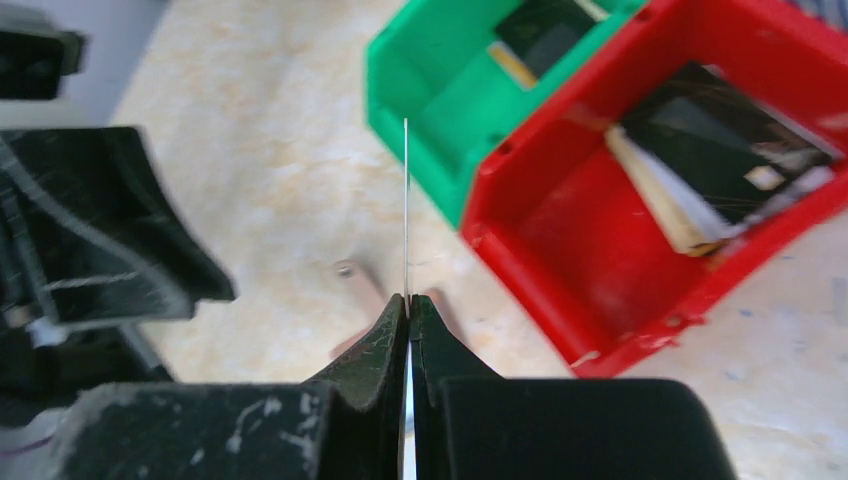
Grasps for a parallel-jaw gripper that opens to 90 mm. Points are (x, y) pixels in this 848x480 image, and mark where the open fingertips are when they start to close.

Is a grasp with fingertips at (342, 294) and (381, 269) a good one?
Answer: Yes

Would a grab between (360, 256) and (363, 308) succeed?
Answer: No

